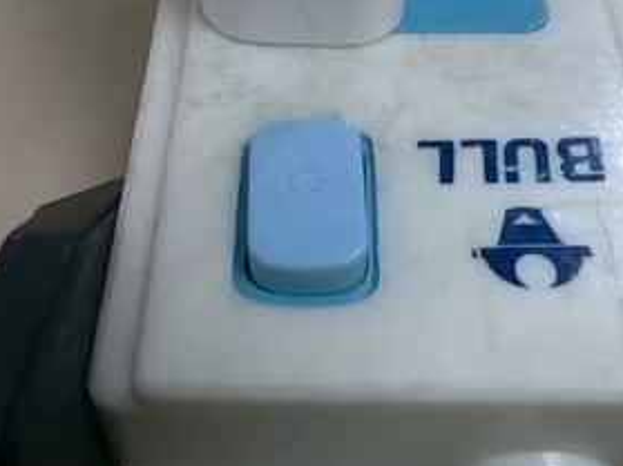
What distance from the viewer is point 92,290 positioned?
0.260 ft

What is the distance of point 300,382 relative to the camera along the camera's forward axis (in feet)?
0.246

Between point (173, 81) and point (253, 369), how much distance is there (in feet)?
0.119

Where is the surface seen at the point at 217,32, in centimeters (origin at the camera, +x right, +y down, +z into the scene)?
(-1.1, -2.3, 10.0)

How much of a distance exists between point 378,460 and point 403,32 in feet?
0.154

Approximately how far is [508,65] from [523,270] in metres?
0.027

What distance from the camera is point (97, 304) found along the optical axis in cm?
8.1

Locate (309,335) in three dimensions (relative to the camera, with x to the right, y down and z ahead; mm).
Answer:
(0, 9, 77)

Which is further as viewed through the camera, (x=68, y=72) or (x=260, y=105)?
(x=68, y=72)

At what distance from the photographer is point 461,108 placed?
9.3 cm

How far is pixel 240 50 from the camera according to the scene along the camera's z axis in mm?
98

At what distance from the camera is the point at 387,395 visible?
0.245 feet

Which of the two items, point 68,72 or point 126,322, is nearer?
point 126,322

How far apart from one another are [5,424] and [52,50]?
3.60 inches

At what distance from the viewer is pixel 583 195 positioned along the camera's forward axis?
8.5 cm

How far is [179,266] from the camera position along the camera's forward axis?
8.0cm

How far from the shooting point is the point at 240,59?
0.097 m

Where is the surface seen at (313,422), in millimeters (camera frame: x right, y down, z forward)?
(0, 16, 77)

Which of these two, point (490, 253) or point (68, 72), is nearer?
point (490, 253)

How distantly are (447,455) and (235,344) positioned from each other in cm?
2.2
